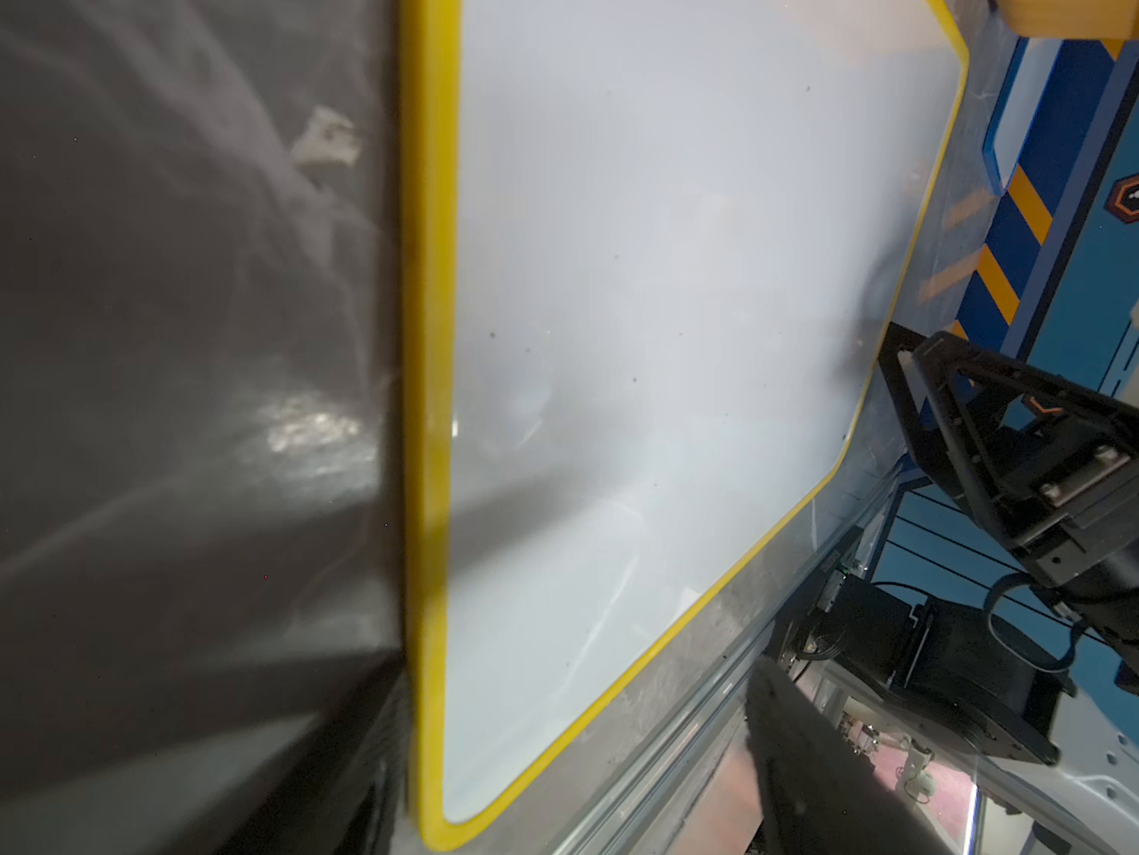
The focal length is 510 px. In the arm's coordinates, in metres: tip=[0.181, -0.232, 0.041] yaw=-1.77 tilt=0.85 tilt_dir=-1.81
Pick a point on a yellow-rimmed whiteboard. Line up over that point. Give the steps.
Yellow-rimmed whiteboard: pixel (676, 123)
Where the gripper would land: (504, 620)
Offset right in the image ≈ 0.046 m
Offset up in the image ≈ 0.087 m
Image right, in the arm's axes = (cos(yaw), sin(yaw)) = (cos(-1.77), sin(-1.77)) = (-0.198, -0.980)
Image up, in the arm's axes = (-sin(yaw), cos(yaw)) = (0.980, -0.198)
Move = offset right × image right + offset up × image up = 0.046 × (-0.198, -0.980) + 0.087 × (0.980, -0.198) = (0.076, -0.062) m
Target = tip + move = (0.181, -0.232) + (0.076, -0.062) = (0.257, -0.294) m
Length of the move = √(0.076² + (-0.062)²) = 0.098 m
Lined up to begin with (within 0.02 m)? 0.098 ≥ 0.02, so no
